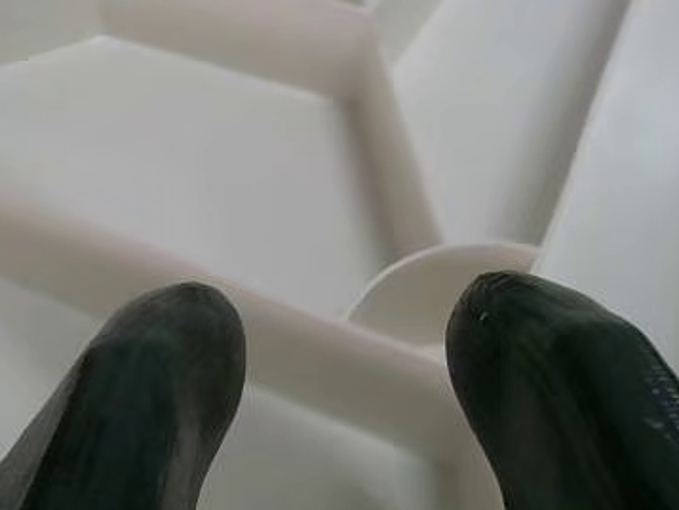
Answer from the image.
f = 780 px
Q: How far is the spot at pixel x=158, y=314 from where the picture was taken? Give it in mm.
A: 85 mm.
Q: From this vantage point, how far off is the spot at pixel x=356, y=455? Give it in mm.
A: Roughly 119 mm.
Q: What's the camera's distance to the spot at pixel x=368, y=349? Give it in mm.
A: Approximately 123 mm.
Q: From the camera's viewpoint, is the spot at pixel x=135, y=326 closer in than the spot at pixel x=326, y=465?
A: Yes.
